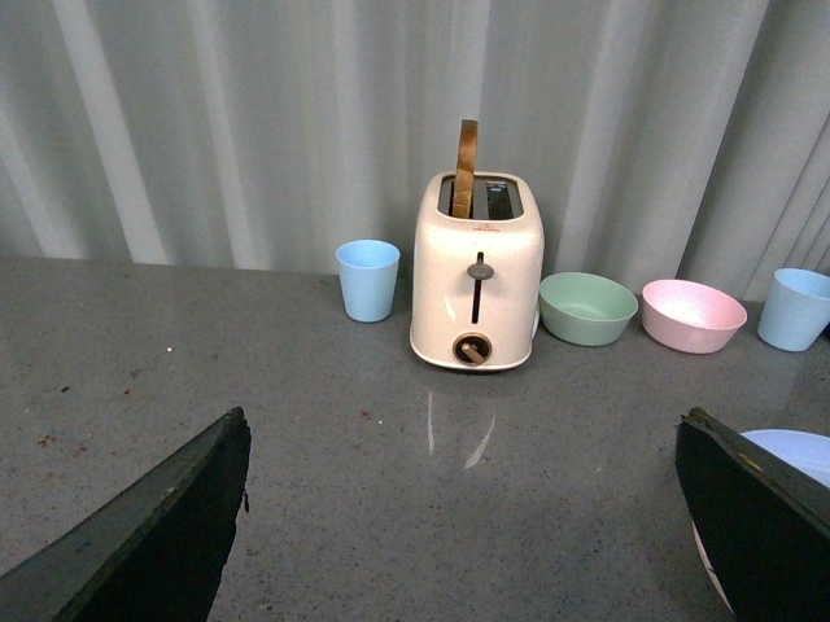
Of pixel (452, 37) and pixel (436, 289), pixel (452, 37) is higher.
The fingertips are 28 centimeters off the table.
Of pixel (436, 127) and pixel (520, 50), pixel (436, 127) is lower.
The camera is 35 centimeters above the table.
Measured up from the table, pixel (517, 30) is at 33 centimeters.
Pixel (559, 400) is 0 centimeters above the table.
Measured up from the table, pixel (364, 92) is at 26 centimeters.
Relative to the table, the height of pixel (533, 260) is 14 centimeters.
